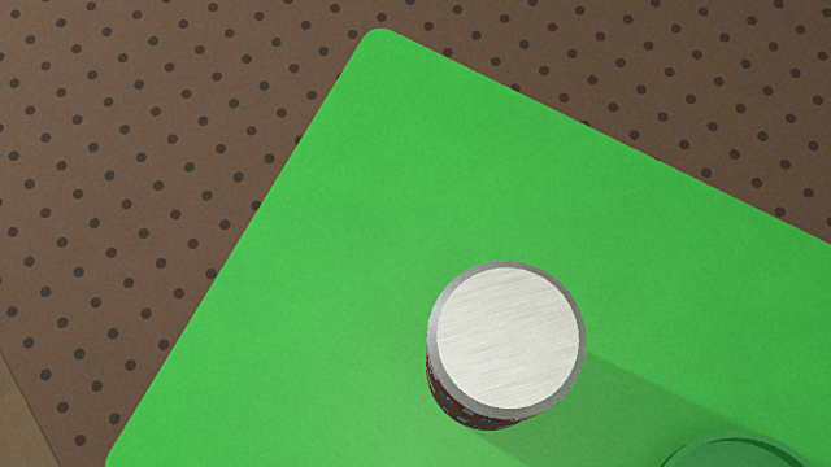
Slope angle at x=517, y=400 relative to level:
0 deg
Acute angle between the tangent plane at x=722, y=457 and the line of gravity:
90 deg
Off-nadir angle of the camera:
15 deg
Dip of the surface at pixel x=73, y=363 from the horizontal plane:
0 deg
